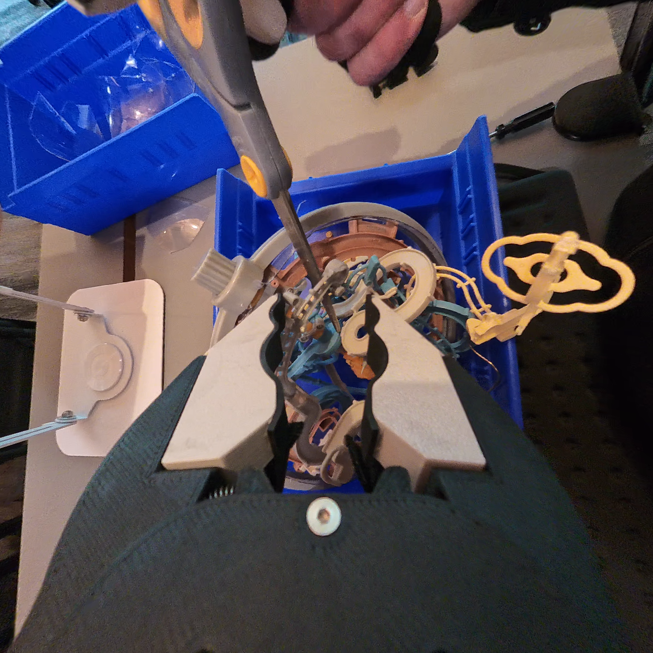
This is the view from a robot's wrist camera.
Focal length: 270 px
the spot at (42, 126) camera distance (centimeters) ... 35.0
viewer distance to the spot at (275, 153) (centimeters) ... 10.5
more distant: the spot at (286, 557) or the spot at (406, 449) ... spot at (406, 449)
foreground pick, the spot at (197, 19) vs the spot at (355, 46) ... spot at (197, 19)
distance from camera to the spot at (281, 62) (centimeters) ... 36.3
the spot at (275, 153) ↔ the spot at (286, 557) distance (centimeters) ... 12.1
Euclidean distance the spot at (42, 126) to the spot at (197, 19) (centimeters) ... 45.2
